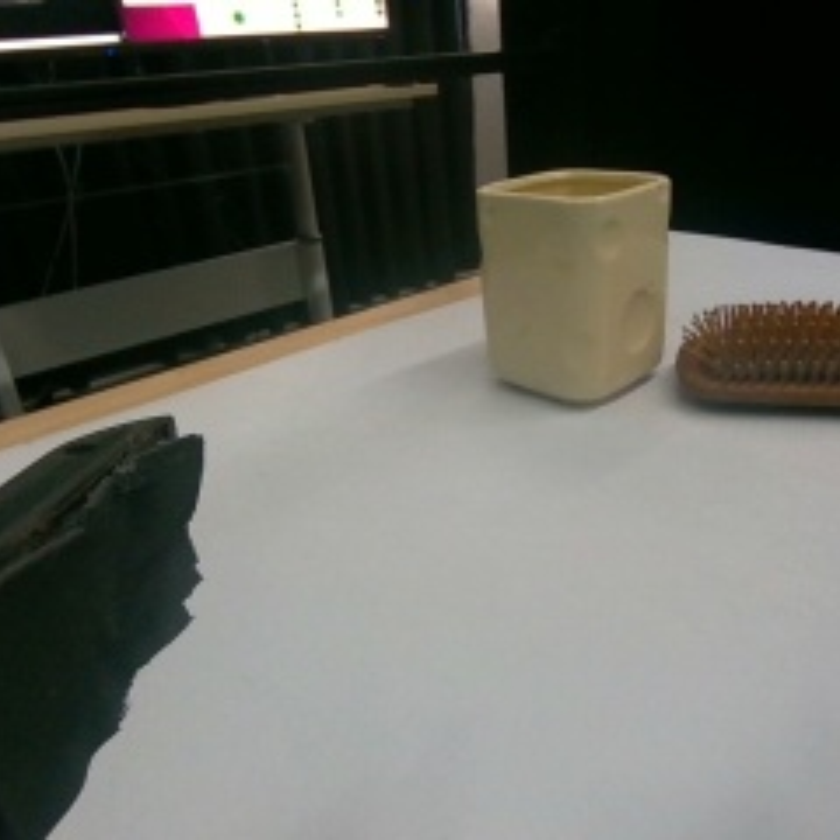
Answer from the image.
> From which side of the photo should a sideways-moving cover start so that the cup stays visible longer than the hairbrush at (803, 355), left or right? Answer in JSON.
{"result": "right"}
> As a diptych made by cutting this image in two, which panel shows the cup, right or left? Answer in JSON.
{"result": "right"}
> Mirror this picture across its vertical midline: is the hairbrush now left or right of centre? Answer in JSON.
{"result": "left"}
